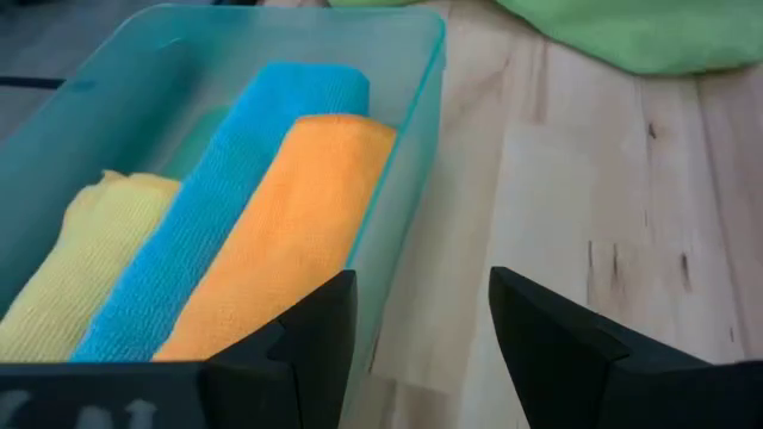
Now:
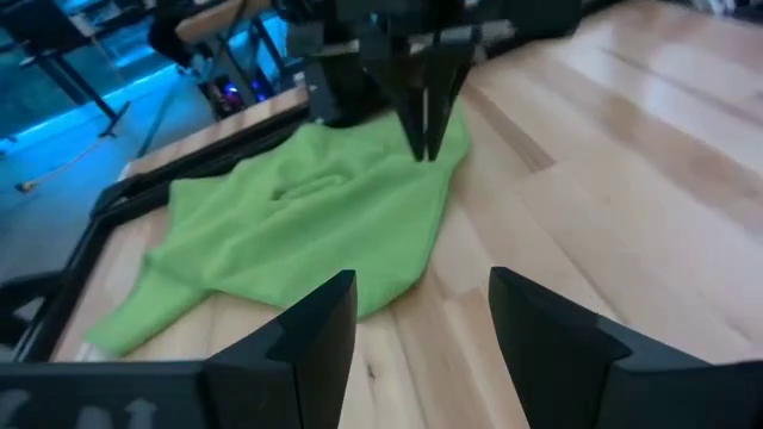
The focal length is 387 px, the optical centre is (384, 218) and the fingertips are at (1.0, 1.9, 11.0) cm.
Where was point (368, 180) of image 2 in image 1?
out of view
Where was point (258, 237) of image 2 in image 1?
out of view
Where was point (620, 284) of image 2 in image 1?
out of view
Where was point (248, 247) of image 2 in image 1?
out of view
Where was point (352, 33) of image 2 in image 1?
out of view
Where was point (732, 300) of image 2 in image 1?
out of view
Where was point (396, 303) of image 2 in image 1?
[706, 77]
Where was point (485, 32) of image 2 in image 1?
out of view
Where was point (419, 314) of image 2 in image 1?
[738, 99]
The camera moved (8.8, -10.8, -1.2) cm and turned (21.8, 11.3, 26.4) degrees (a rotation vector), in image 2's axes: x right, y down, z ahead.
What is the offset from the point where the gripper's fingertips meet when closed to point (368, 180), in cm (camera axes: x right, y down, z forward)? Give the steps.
In image 1: out of view, so can't triangulate
Depth ≈ 34.7 cm
Right of the camera = (x − centre x) × depth / focal length = (368 − 384) × 34.7 / 387 = -1.4 cm
Down from the camera = (y − centre y) × depth / focal length = (180 − 218) × 34.7 / 387 = -3.4 cm
Offset = (right, down, depth) − fingertips = (-1.4, -3.4, 34.7) − (1.0, 1.9, 11.0) = (-2.4, -5.3, 23.7) cm
Between the fingers? no
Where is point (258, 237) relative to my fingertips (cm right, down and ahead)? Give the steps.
In image 1: out of view, so can't triangulate
Depth ≈ 34.4 cm
Right of the camera = (x − centre x) × depth / focal length = (258 − 384) × 34.4 / 387 = -11.2 cm
Down from the camera = (y − centre y) × depth / focal length = (237 − 218) × 34.4 / 387 = 1.7 cm
Offset = (right, down, depth) − fingertips = (-11.2, 1.7, 34.4) − (1.0, 1.9, 11.0) = (-12.2, -0.2, 23.4) cm
Between the fingers? no
